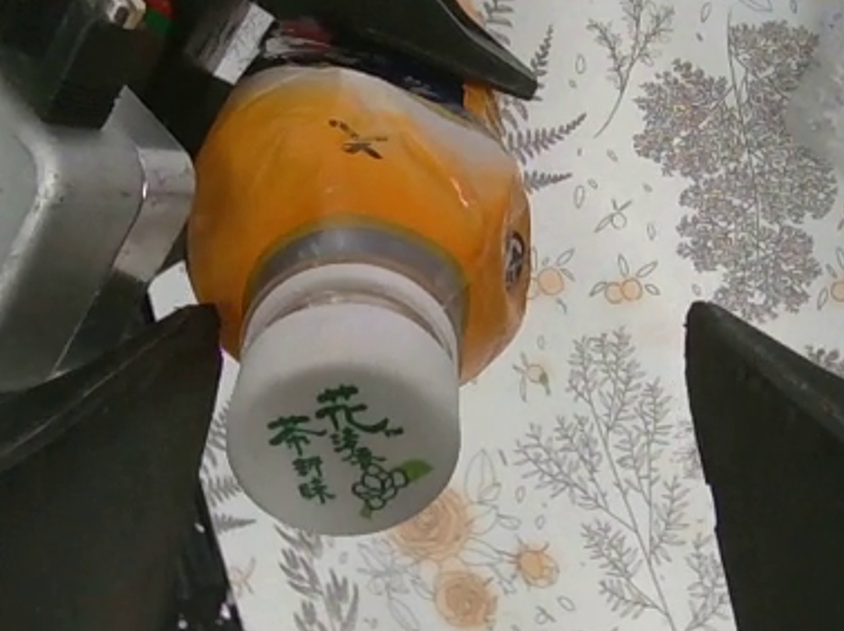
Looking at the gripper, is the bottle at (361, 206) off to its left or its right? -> Left.
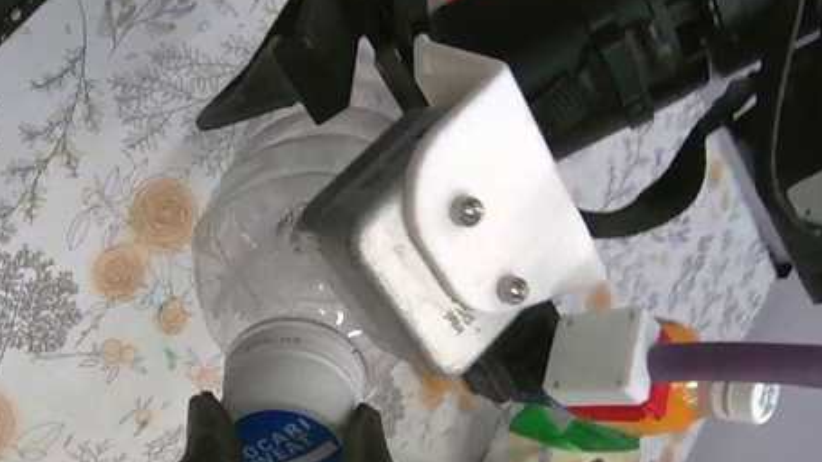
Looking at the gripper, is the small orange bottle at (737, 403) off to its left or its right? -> Right.
